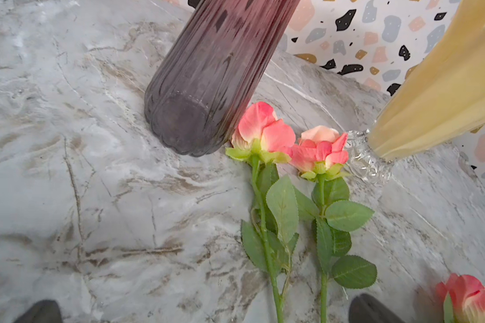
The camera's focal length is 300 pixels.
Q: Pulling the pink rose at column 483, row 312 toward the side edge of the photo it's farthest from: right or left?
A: left
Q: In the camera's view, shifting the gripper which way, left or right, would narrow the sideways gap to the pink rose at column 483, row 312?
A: right
